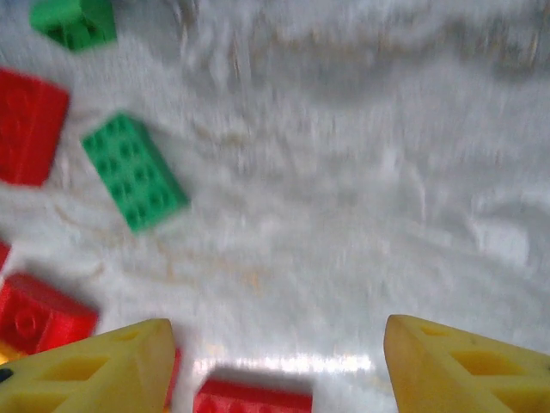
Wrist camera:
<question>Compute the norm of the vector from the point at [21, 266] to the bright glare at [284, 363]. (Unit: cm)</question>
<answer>18.0</answer>
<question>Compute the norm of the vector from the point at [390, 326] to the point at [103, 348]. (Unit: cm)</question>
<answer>7.0</answer>
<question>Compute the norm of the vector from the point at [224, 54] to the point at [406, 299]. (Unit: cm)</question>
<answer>17.3</answer>
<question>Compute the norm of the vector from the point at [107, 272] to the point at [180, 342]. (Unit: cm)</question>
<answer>6.3</answer>
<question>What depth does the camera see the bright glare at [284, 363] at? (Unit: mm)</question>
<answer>191</answer>
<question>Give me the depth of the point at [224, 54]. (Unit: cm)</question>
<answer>19.6</answer>
